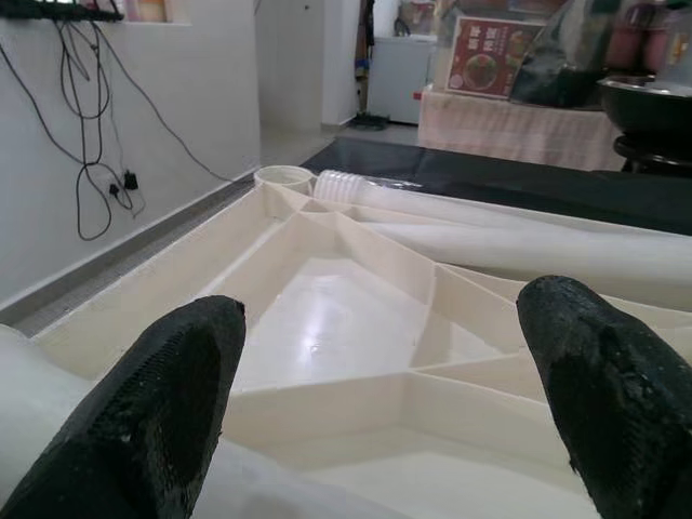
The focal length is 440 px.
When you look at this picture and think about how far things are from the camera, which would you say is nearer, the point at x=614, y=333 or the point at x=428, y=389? Of the point at x=614, y=333 and the point at x=428, y=389, the lower depth value goes to the point at x=614, y=333.
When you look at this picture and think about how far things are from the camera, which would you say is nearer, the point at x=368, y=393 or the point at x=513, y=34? Of the point at x=368, y=393 and the point at x=513, y=34, the lower depth value goes to the point at x=368, y=393.
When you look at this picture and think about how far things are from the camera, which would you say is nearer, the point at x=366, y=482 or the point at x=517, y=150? Of the point at x=366, y=482 and the point at x=517, y=150, the lower depth value goes to the point at x=366, y=482.
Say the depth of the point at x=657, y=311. The point at x=657, y=311 appears at a camera distance of 9.3 inches.
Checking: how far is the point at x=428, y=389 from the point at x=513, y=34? The straight-line distance between the point at x=428, y=389 and the point at x=513, y=34 is 45.1 inches.
